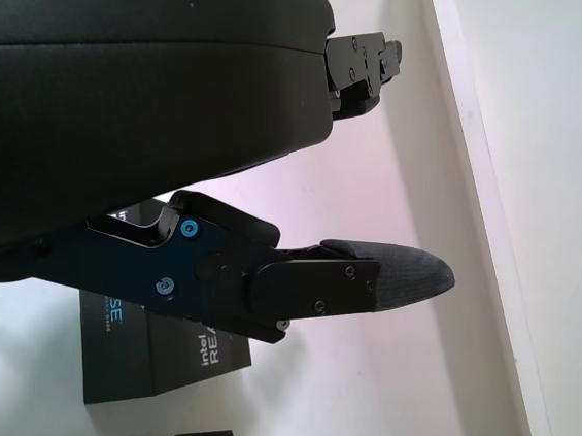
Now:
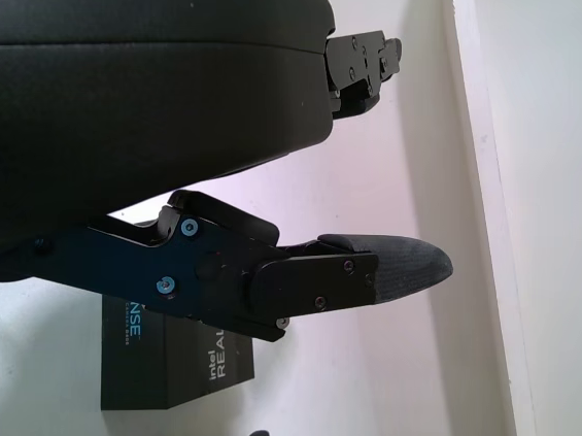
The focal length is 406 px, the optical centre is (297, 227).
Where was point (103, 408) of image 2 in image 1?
[87, 402]
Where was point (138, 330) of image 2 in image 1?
[119, 314]
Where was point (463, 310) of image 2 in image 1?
[461, 291]
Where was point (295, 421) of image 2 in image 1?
[297, 413]
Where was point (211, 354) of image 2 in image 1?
[202, 338]
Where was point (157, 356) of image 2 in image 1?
[142, 340]
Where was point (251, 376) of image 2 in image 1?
[248, 364]
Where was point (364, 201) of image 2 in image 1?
[353, 187]
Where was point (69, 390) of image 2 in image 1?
[47, 383]
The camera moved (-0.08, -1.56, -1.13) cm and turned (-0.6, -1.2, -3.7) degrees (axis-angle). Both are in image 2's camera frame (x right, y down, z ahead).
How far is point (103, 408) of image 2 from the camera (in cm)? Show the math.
Same point in image 1: (87, 402)
Lens distortion: small
Corrected for the turn = (87, 402) rotated by (0.6, 1.2, 3.7) degrees = (88, 382)
Parallax in y = 382 - 408 = -26 px
Pixels from centre = 382 - 227 = 155 px
Depth = (focal length * move down - pixels from centre * move ahead) / parallax = (406 * (-1.56) - 155 * (-1.13)) / (-26) = (-633.36 - (-175.15)) / (-26) = -458.21 / (-26) = 17.6 cm
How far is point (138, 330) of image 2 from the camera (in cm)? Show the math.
Same point in image 1: (119, 314)
Lens distortion: small
Corrected for the turn = (119, 314) rotated by (0.6, 1.2, 3.7) degrees = (124, 298)
Parallax in y = 298 - 330 = -32 px
Pixels from centre = 298 - 227 = 71 px
Depth = (focal length * move down - pixels from centre * move ahead) / parallax = (406 * (-1.56) - 71 * (-1.13)) / (-32) = (-633.36 - (-80.23)) / (-32) = -553.13 / (-32) = 17.3 cm
